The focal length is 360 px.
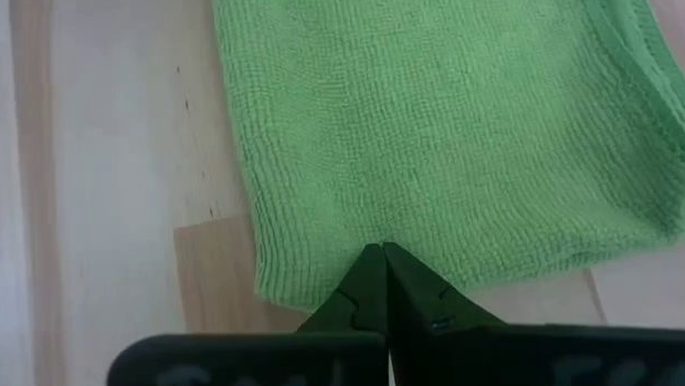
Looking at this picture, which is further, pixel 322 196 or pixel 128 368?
pixel 322 196

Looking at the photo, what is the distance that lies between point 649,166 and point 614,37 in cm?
4.8

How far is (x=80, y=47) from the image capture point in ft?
0.39

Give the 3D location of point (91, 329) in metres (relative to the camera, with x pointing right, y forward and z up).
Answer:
(-0.073, 0.103, -0.039)

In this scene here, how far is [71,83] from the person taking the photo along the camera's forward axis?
0.383 feet

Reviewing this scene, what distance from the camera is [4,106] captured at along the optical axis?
11.4cm

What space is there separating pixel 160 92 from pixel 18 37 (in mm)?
51

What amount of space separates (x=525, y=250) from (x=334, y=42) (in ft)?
0.30

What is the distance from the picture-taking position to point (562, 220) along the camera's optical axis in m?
0.11

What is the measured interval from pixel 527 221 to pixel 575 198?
2.0 centimetres

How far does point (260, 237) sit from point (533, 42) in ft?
0.38

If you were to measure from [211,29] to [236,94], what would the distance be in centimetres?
3.3

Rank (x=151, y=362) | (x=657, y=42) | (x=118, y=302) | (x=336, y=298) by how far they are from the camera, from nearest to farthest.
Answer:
(x=151, y=362) < (x=336, y=298) < (x=118, y=302) < (x=657, y=42)

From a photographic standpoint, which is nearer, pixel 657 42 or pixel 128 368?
pixel 128 368

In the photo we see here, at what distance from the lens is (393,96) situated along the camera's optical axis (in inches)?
4.64

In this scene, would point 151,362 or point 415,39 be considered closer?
point 151,362

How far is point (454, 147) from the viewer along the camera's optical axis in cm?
11.6

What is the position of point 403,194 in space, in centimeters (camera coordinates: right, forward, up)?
(1.9, 11.1, 0.0)

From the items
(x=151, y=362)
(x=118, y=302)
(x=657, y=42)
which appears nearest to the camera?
(x=151, y=362)

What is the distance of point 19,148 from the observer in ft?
0.36

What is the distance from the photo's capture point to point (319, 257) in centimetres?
10.5

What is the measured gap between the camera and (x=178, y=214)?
0.363ft

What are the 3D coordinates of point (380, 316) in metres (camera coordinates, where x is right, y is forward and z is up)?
(0.007, 0.064, -0.022)
